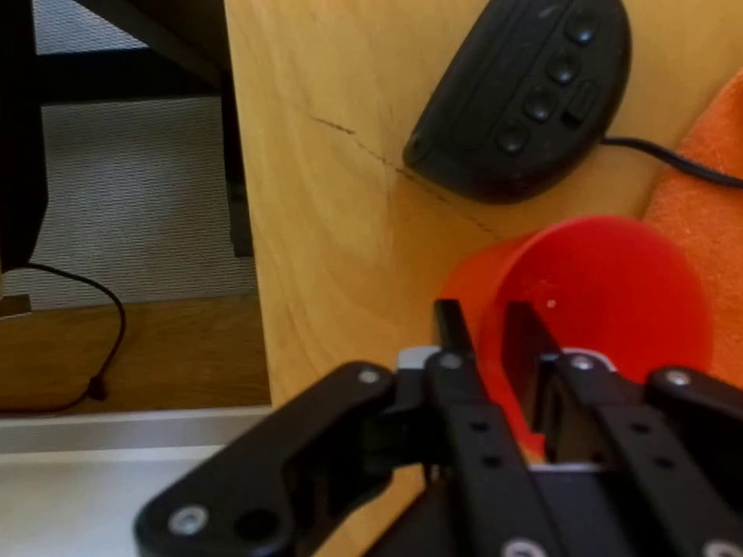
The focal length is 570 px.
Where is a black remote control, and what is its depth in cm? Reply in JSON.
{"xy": [515, 118], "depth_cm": 21.5}
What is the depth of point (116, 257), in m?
1.15
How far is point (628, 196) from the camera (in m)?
0.25
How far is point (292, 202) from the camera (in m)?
0.27
